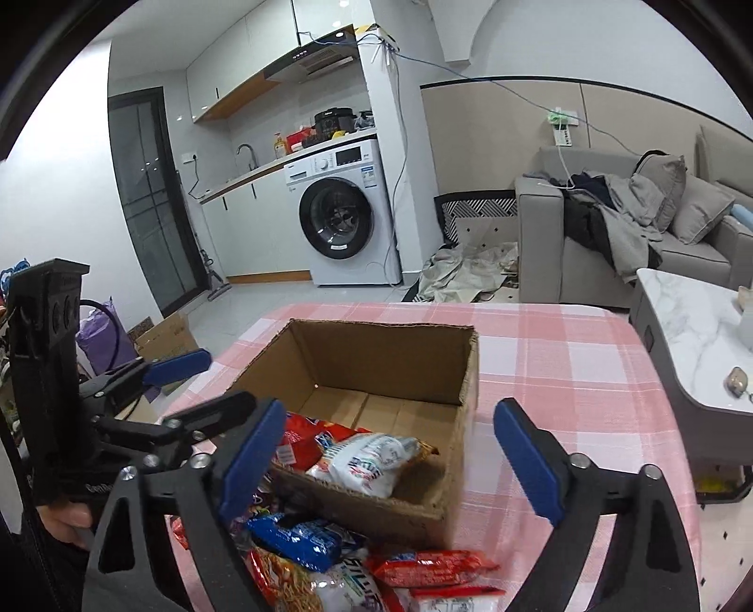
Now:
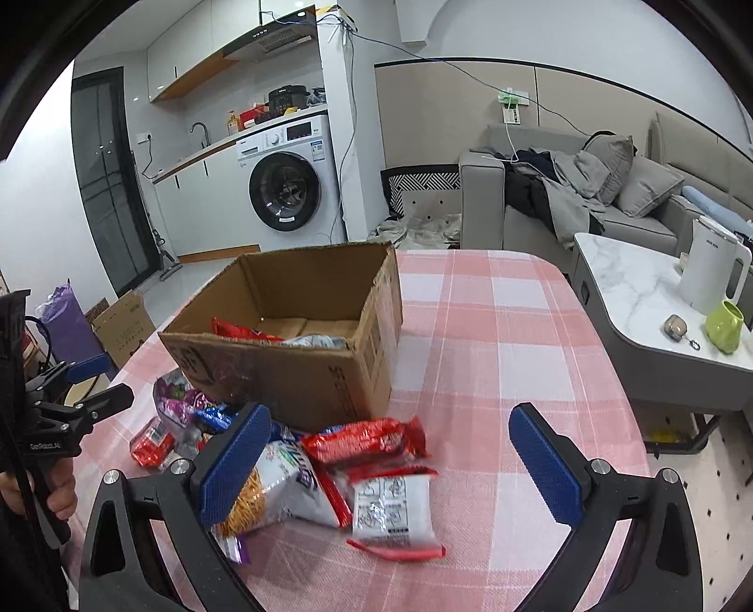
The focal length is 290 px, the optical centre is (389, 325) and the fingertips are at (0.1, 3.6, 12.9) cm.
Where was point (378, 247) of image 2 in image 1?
[461, 332]
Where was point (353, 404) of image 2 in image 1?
[428, 537]
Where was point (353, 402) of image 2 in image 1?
[429, 537]
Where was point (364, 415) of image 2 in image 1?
[438, 544]
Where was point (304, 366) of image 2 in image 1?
[381, 513]
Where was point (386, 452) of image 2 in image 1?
[460, 583]
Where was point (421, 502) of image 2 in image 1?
out of view
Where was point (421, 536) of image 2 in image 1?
out of view
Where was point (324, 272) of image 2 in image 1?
[392, 351]
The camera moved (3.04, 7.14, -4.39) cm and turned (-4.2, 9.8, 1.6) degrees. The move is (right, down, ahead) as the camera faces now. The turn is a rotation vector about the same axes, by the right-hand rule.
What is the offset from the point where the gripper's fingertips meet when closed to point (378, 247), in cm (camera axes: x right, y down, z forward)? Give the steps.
Match in image 1: (461, 332)
Lens distortion: small
With the camera's turn undone = (461, 332) rotated by (4.2, -9.8, -1.6) degrees = (410, 309)
Disparity in y = 309 - 247 = 62 px
Pixels from centre = 309 - 325 = -16 px
Depth = (focal length * move down - pixels from centre * move ahead) / disparity = (290 * 7.14 - (-16) * (-4.39)) / 62 = (2070.6 - 70.24) / 62 = 2000.36 / 62 = 32.3 cm
Right of the camera ~ -1.3 cm
Down from the camera ~ -8.9 cm
Offset = (right, down, depth) - fingertips = (-1.3, -8.9, 32.3) - (0.1, 3.6, 12.9) = (-1.4, -12.5, 19.4) cm
Would the fingertips close on that exact spot? no
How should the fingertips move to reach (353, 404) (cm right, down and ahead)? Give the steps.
Match in image 1: (428, 537)
Lens distortion: too large to triangulate
Depth ~ 21.2 cm
Right of the camera = (x - centre x) * depth / focal length = (353 - 389) * 21.2 / 290 = -2.6 cm
Down from the camera = (y - centre y) * depth / focal length = (404 - 325) * 21.2 / 290 = 5.8 cm
Offset = (right, down, depth) - fingertips = (-2.6, 5.8, 21.2) - (0.1, 3.6, 12.9) = (-2.7, 2.2, 8.3) cm
Would the fingertips close on that exact spot? no
